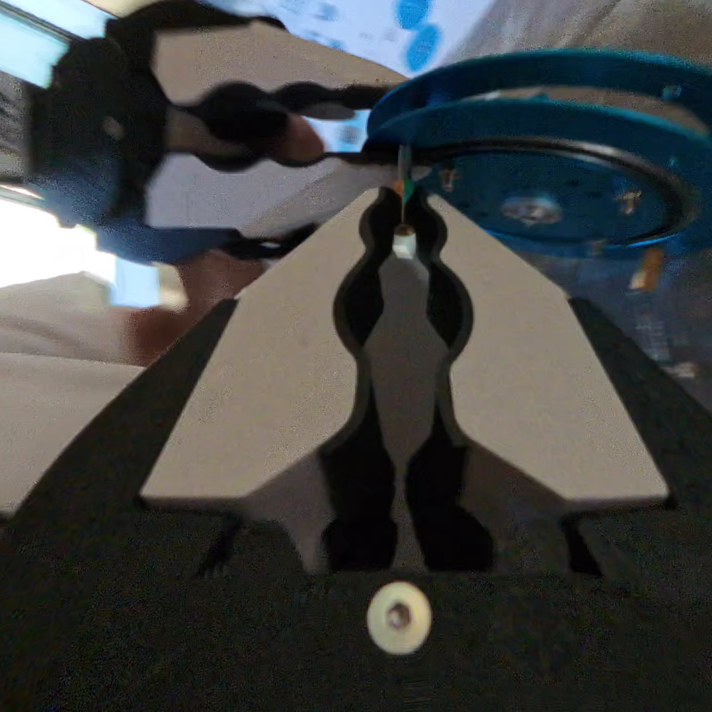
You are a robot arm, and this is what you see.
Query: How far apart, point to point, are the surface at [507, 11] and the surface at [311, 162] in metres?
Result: 0.198 meters
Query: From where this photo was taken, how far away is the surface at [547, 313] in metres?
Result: 0.089 meters
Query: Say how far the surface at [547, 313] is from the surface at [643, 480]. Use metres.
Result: 0.032 meters
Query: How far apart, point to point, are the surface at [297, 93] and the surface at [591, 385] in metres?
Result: 0.131 meters
